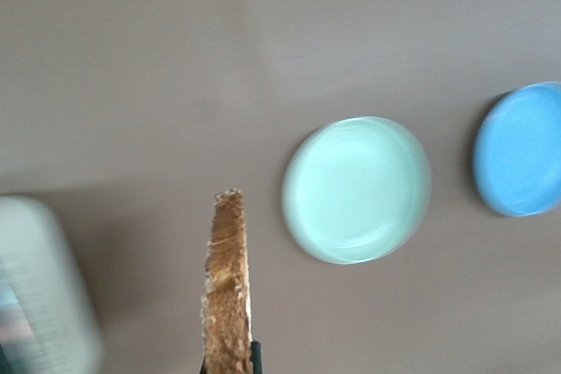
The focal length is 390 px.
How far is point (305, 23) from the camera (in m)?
0.481
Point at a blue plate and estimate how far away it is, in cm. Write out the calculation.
Location: (524, 147)
Edge pixels: (523, 87), (523, 215)
Apparent span = 215 - 87 = 128 px
Physical span ≈ 19.2 cm
Depth = focal length × physical span / apparent span = 390 × 19.2 / 128 = 58.5 cm
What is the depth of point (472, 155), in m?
0.578
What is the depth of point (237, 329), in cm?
11.7
